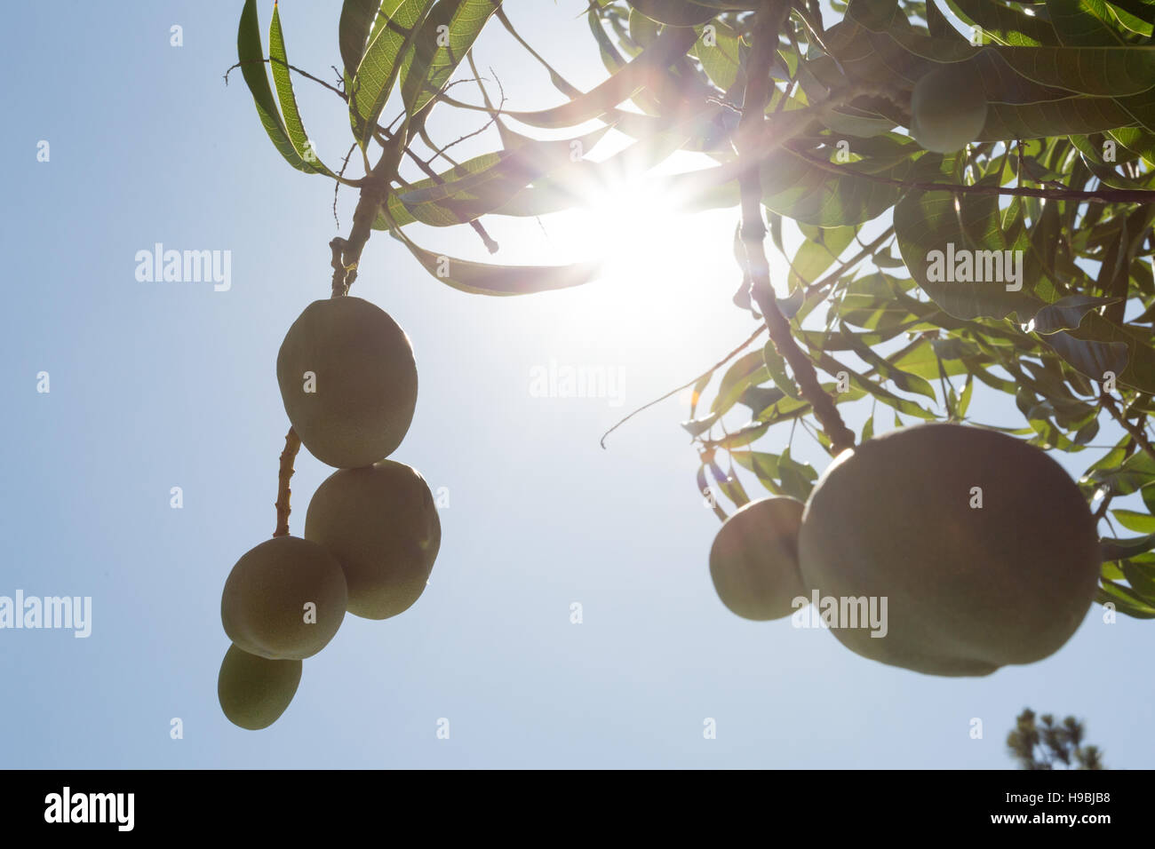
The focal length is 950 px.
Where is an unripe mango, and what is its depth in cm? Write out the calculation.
Location: (953, 549)
Edges: (803, 517), (1096, 581)
Span in pixels = √((1096 - 803)² + (581 - 517)²) = 300 px
Actual span ≈ 10.5 cm
Depth = focal length × actual span / span in pixels = 950 × 10.5 / 300 = 33.2 cm
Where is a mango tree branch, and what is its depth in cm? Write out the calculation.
Location: (284, 482)
Edges: (280, 535), (291, 427)
Span in pixels = √((291 - 280)² + (535 - 427)²) = 109 px
Actual span ≈ 5.3 cm
Depth = focal length × actual span / span in pixels = 950 × 5.3 / 109 = 46.2 cm
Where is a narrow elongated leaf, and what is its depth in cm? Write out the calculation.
Location: (608, 87)
Edges: (455, 106), (696, 38)
Span in pixels = √((696 - 455)² + (106 - 38)²) = 250 px
Actual span ≈ 13.2 cm
Depth = focal length × actual span / span in pixels = 950 × 13.2 / 250 = 50.2 cm
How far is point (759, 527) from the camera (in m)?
0.449
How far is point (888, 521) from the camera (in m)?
0.333
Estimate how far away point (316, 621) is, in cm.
43.1
